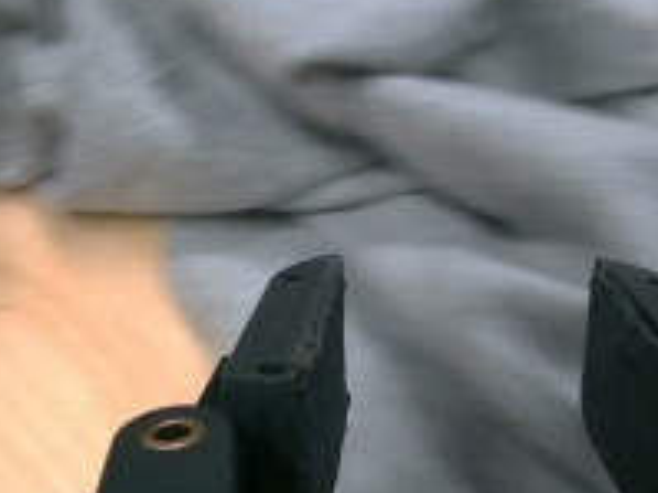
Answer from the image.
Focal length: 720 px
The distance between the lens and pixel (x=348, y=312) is 6.8 inches.
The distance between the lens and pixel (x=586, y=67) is 7.5 inches.
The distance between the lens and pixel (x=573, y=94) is 7.6 inches.
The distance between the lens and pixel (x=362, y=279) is 6.9 inches.
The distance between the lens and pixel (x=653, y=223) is 6.8 inches.
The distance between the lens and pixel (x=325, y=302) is 3.7 inches.
